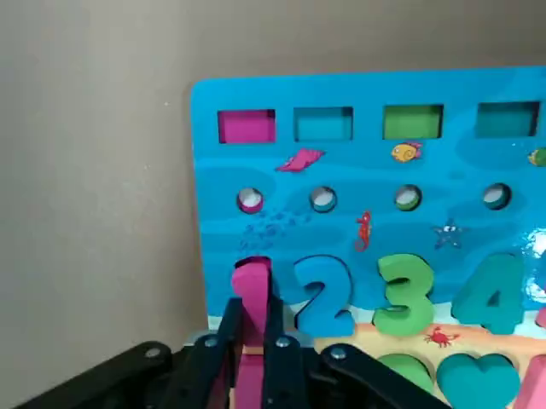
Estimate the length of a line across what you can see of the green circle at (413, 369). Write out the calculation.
Actual size ~ 2.6 cm
Opposite edges: (389, 354), (433, 382)
Size in pixels = sqrt((433 - 389)**2 + (382 - 354)**2) = 52 px
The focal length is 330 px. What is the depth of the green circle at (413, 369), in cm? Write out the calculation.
Depth = focal length * actual size / size in pixels = 330 * 2.6 / 52 = 16.5 cm
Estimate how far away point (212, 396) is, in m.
0.09
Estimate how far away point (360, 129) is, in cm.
13.7
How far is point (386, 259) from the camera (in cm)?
14.7
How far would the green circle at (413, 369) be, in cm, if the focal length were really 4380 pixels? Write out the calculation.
Depth = focal length * actual size / size in pixels = 4380 * 2.6 / 52 = 219.0 cm
